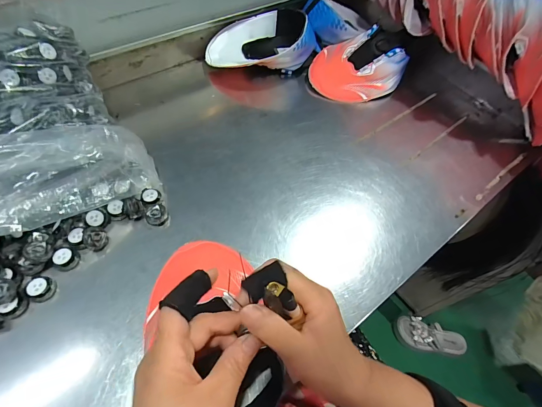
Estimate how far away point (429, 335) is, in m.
1.061
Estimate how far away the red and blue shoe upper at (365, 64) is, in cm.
58.9
